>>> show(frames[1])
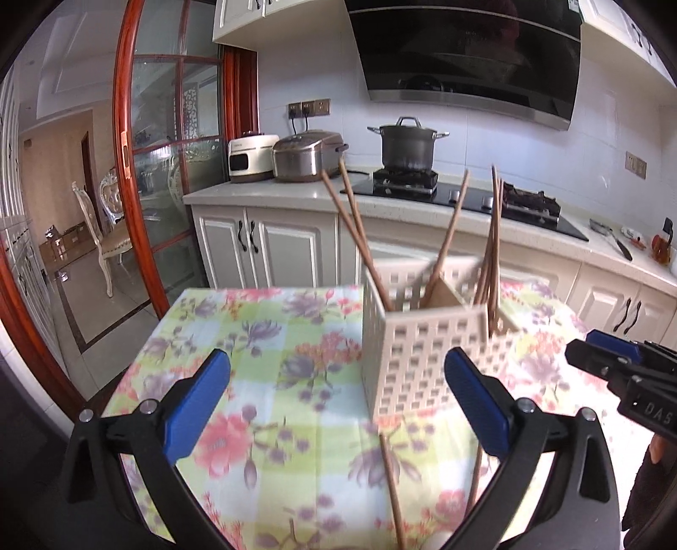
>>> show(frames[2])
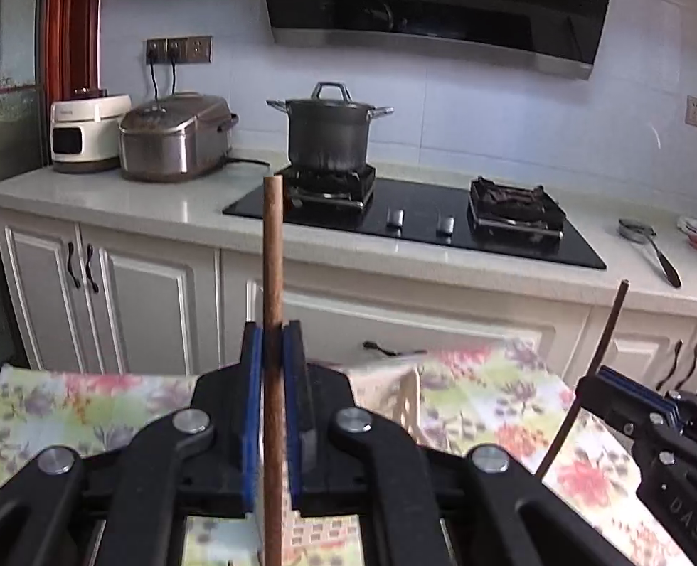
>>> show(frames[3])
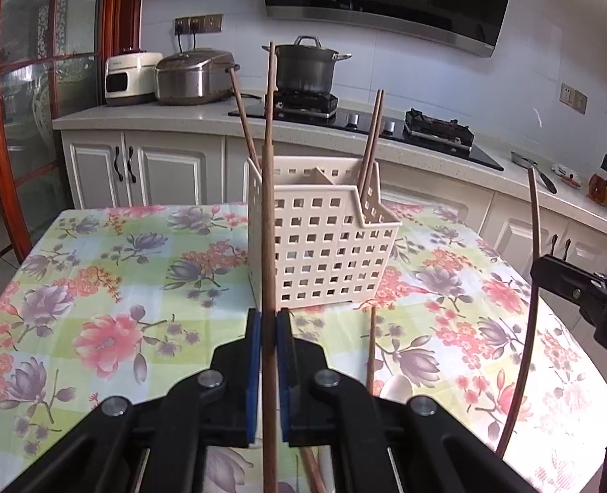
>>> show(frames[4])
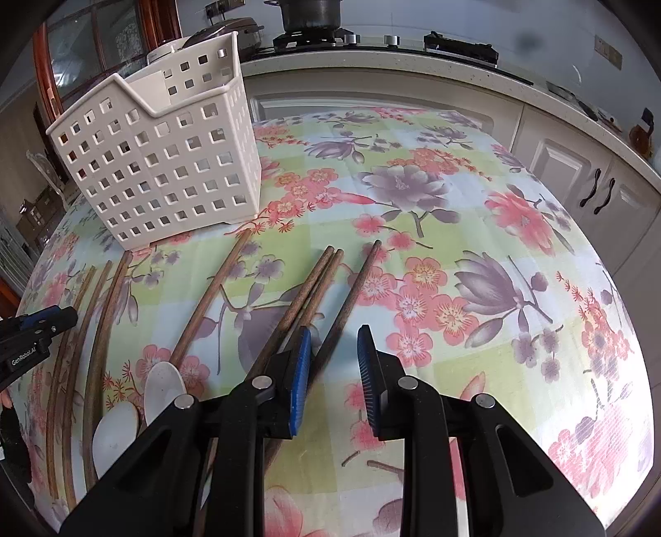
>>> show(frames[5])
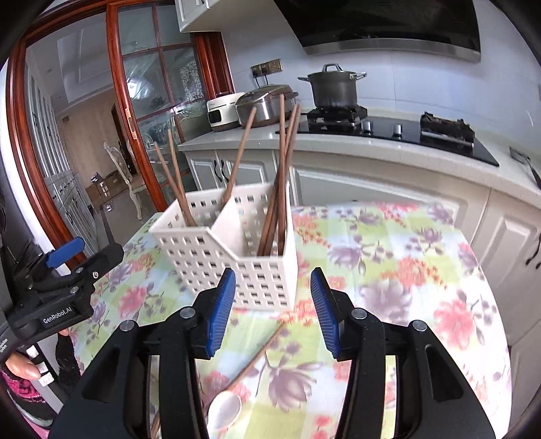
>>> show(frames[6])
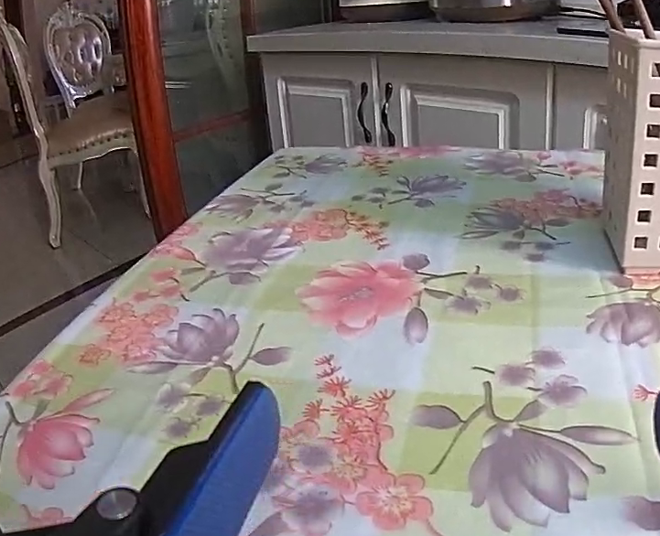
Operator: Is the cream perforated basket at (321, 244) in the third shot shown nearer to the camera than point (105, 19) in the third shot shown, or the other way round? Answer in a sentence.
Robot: That's the cream perforated basket at (321, 244) in the third shot shown.
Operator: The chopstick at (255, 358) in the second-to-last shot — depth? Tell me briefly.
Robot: 210 millimetres from the camera.
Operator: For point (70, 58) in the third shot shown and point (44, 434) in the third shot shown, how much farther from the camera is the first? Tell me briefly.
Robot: 789 millimetres more distance.
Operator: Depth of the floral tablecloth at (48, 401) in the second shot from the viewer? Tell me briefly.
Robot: 449 millimetres from the camera.
